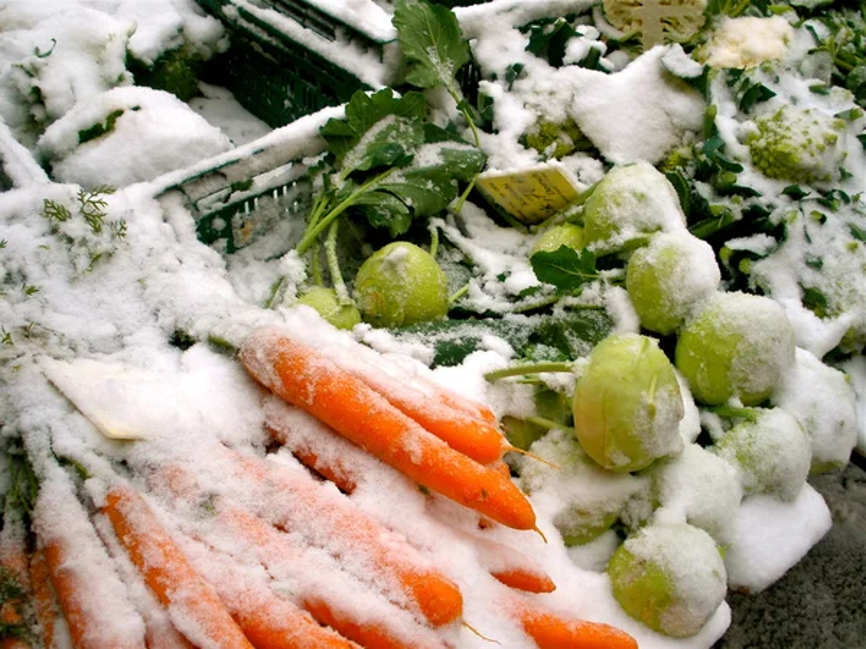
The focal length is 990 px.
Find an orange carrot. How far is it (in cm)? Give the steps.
Location: (381, 427)
Edges: (246, 341), (534, 525)
Apparent size = √((534 − 246)² + (525 − 341)²) = 342 px
Real size ≈ 19.7 cm
Depth = focal length × real size / apparent size = 990 × 19.7 / 342 = 57.0 cm
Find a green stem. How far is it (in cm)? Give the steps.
Location: (338, 211)
Edges: (298, 247), (396, 168)
Apparent size = √((396 − 298)² + (247 − 168)²) = 126 px
Real size ≈ 9.2 cm
Depth = focal length × real size / apparent size = 990 × 9.2 / 126 = 72.3 cm
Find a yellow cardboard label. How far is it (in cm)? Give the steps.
Location: (530, 192)
Edges: (478, 186), (579, 193)
Apparent size = √((579 − 478)² + (193 − 186)²) = 101 px
Real size ≈ 7.7 cm
Depth = focal length × real size / apparent size = 990 × 7.7 / 101 = 75.5 cm
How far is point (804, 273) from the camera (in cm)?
73.1
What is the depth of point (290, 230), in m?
0.777
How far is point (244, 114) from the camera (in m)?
0.954
